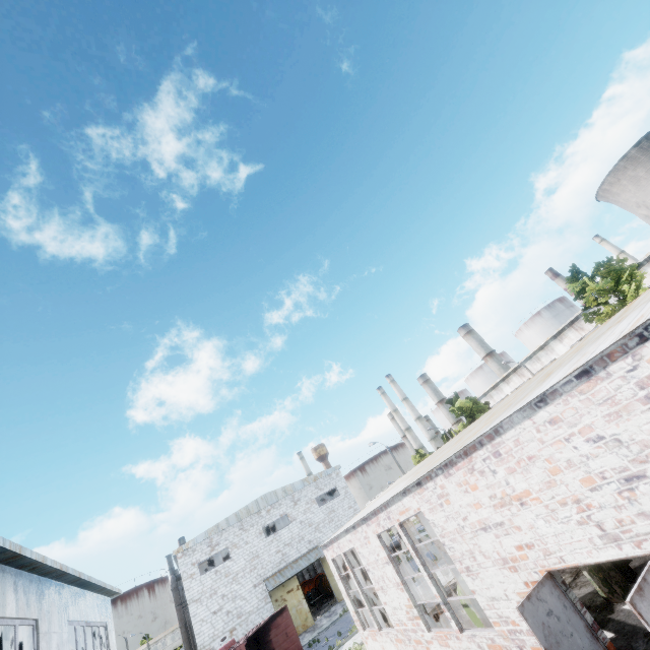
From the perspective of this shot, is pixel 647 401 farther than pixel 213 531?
No

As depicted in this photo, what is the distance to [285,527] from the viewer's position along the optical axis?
3412 cm

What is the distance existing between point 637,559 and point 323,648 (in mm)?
21225

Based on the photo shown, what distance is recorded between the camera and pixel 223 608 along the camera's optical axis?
28.8 m

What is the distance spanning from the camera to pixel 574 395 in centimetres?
569

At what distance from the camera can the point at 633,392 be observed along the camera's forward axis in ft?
16.4

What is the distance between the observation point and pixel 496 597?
8133 millimetres

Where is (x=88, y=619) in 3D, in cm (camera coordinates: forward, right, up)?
(1172, -851, -1060)

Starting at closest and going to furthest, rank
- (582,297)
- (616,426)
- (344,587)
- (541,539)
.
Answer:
(616,426) < (541,539) < (344,587) < (582,297)

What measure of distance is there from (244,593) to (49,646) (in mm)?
27013

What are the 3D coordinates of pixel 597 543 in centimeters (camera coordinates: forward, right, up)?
(588, 493, -396)

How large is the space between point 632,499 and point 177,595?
138 ft

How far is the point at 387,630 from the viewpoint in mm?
13602

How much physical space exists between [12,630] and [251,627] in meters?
29.0

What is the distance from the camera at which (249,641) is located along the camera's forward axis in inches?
873

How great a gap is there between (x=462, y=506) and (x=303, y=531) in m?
31.5

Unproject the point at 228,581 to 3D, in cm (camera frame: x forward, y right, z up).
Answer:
(3006, -897, -2372)

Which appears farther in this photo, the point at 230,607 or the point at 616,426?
the point at 230,607

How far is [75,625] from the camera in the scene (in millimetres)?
10562

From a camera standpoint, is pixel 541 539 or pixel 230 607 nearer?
pixel 541 539

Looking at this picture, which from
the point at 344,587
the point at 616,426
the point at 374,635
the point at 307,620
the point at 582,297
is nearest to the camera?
the point at 616,426

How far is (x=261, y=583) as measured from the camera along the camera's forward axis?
30.6 m

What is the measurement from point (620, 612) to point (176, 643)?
89626 millimetres
